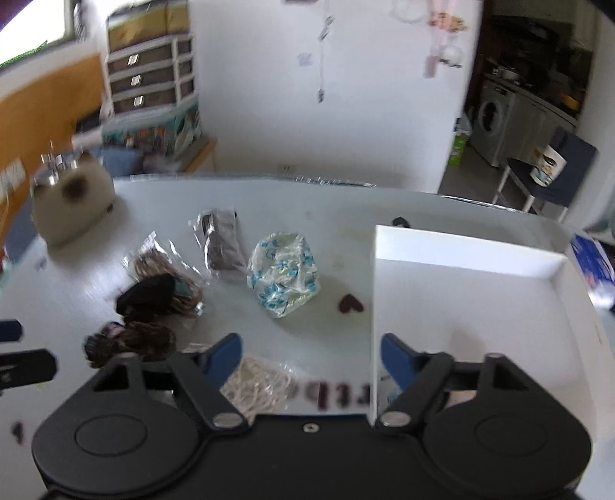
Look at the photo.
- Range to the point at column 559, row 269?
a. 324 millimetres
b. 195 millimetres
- a.
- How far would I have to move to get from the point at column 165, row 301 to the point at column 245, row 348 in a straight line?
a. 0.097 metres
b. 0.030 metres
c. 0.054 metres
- a.
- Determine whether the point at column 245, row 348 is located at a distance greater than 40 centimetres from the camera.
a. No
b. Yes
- a.
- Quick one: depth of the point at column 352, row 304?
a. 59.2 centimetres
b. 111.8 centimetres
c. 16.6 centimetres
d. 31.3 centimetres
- d.
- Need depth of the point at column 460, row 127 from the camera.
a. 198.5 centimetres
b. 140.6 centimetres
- a.
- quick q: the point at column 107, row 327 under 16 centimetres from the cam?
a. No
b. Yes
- a.
